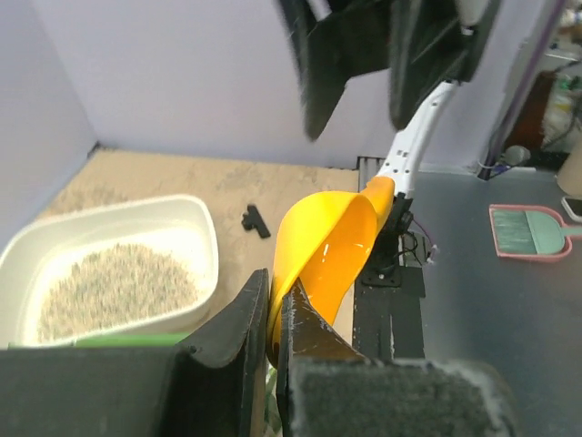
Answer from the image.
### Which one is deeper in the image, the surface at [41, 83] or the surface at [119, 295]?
the surface at [41, 83]

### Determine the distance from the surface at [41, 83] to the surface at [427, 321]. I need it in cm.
95.2 centimeters

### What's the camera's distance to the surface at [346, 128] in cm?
85.6 centimeters

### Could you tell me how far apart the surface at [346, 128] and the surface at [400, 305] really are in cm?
44.6 centimeters

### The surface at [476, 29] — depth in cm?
49.4 centimeters

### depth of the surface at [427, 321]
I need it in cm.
58.7 centimeters

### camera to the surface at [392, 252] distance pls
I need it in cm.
66.8 centimeters

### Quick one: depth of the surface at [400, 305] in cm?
61.0 centimeters

